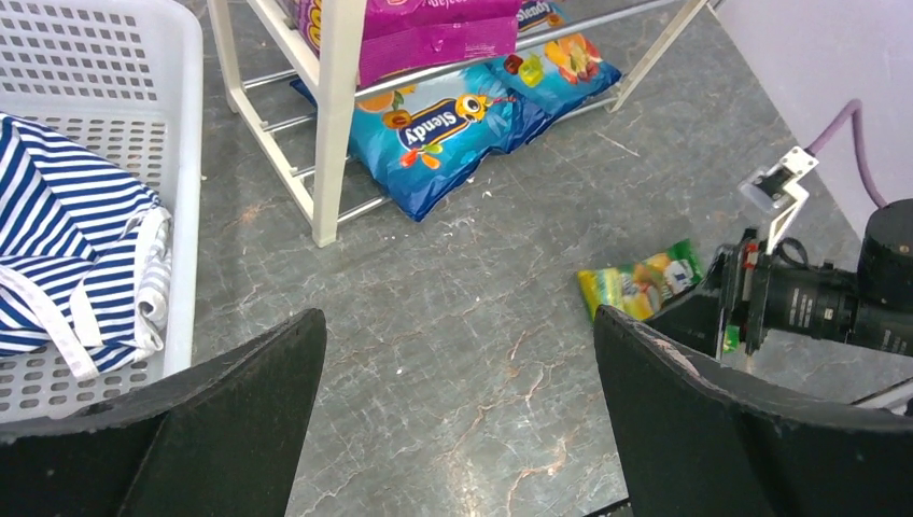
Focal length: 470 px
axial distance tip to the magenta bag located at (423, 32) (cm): 20
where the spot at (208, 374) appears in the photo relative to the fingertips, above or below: below
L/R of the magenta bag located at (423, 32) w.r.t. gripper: left
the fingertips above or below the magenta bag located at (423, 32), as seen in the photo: below
